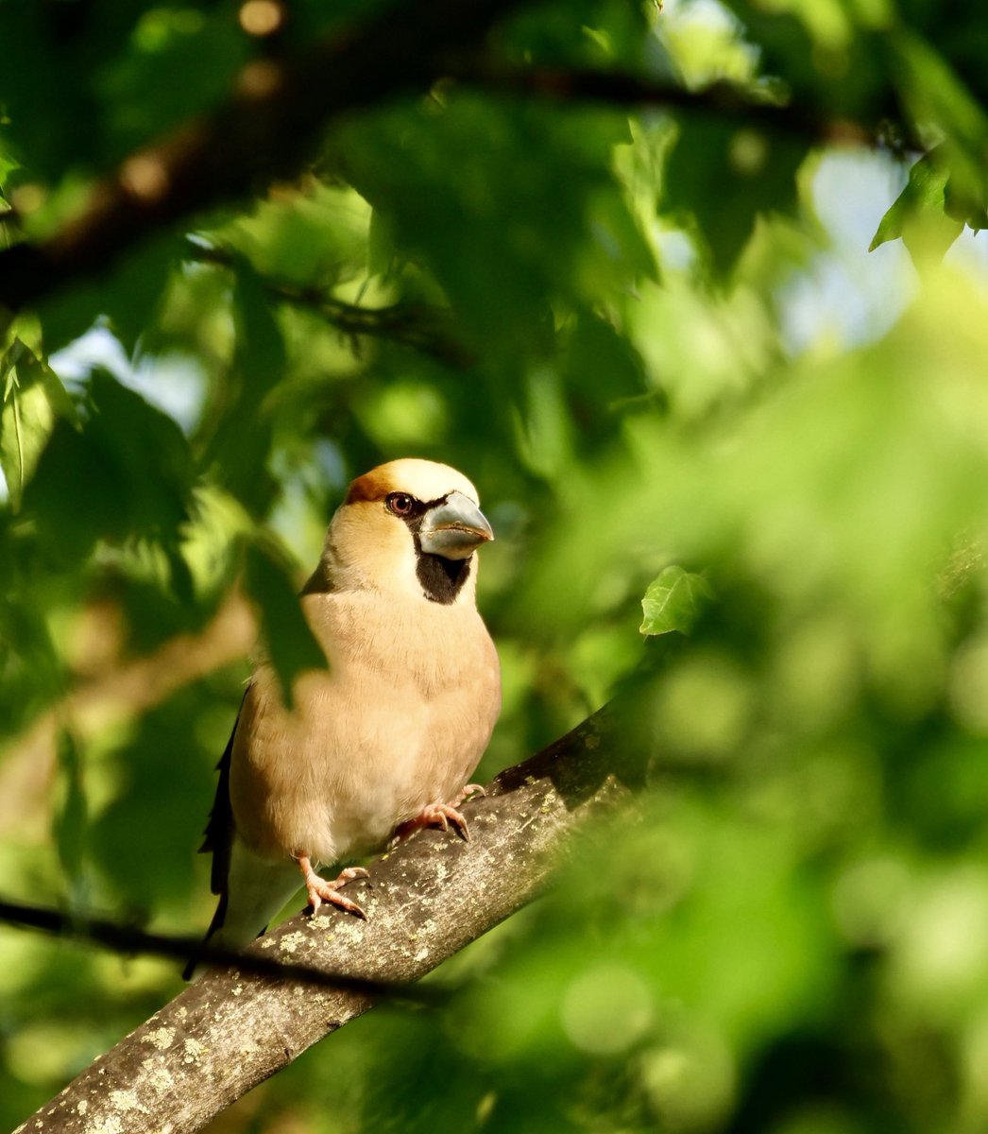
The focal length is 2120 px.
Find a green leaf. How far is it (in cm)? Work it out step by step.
Pixel: (112, 476)
Endpoints: (46, 549), (166, 418)
Size in the image = √((166 − 46)² + (549 − 418)²) = 178 px
Real size ≈ 5.0 cm
Depth = focal length × real size ÷ size in the image = 2120 × 5.0 ÷ 178 = 59.6 cm
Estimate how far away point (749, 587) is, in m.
0.47
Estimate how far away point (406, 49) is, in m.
0.50
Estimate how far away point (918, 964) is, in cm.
47.6
